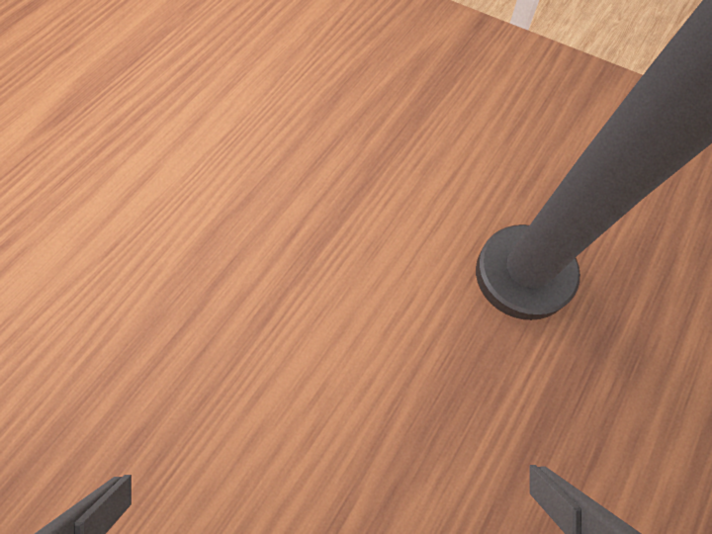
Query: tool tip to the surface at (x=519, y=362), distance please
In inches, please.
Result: 11.7
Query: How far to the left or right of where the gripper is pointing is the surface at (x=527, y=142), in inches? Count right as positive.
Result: +8.3
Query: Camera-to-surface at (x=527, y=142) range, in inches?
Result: 18.6
